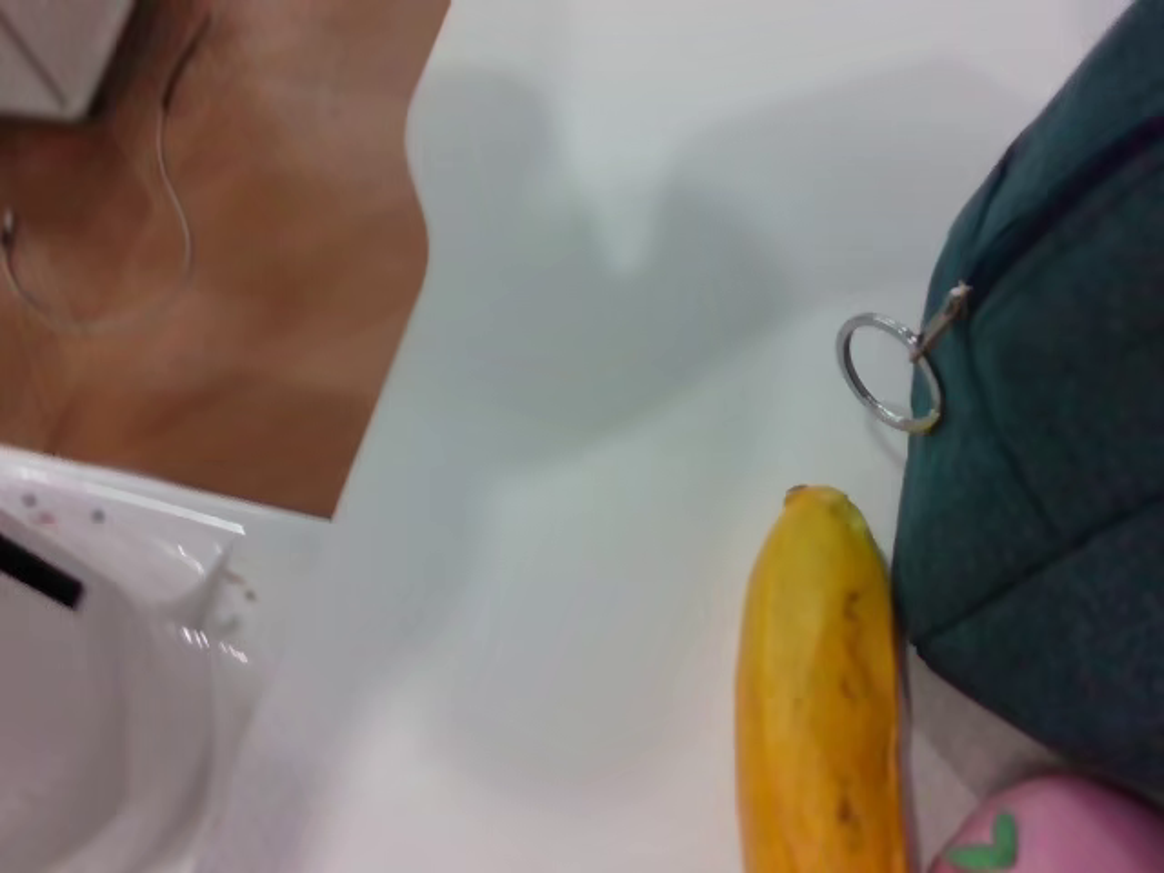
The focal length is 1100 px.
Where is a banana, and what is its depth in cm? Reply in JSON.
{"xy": [819, 692], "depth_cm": 25.7}
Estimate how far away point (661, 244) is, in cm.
33.9
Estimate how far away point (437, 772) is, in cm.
28.4
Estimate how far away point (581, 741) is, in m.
0.29
